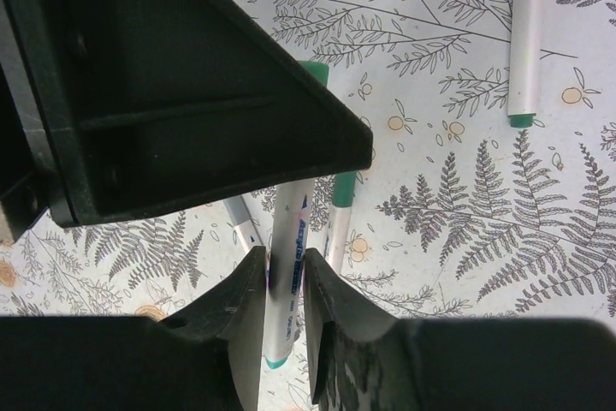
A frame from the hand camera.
1. You're trying to reach the green cap seen at (521, 120). Move left or right?
right
2. In the approach direction, what's the distance between the fingertips and the green cap seen at (521, 120) (mm)?
77
